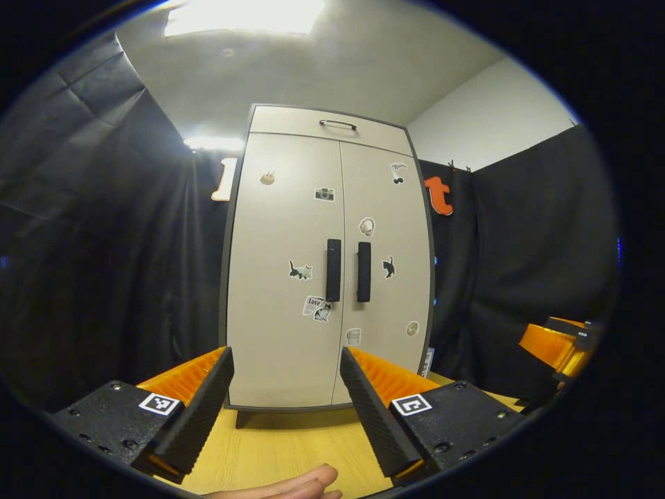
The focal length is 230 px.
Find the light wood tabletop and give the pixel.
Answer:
[282,447]

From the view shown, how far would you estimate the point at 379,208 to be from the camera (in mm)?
558

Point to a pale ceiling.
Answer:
[344, 62]

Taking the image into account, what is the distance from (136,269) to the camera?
57.9 cm

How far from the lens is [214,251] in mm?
972

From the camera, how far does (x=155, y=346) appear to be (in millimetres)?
618

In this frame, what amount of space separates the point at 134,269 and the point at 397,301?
0.886 meters

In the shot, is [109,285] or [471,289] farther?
[471,289]

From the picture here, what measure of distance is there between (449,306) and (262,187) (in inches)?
45.62

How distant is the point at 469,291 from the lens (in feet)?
3.638

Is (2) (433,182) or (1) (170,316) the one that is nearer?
(1) (170,316)

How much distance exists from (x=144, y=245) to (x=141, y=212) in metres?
0.155

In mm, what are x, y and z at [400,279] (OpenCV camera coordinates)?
(172, 84, 535)

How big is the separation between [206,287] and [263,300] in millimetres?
688

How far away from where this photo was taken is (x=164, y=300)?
73.4cm

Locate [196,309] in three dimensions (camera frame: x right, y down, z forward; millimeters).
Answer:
(-625, 327, 858)

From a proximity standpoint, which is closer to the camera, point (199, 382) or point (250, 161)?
point (199, 382)

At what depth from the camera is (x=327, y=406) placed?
412 mm

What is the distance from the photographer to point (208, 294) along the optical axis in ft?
3.008
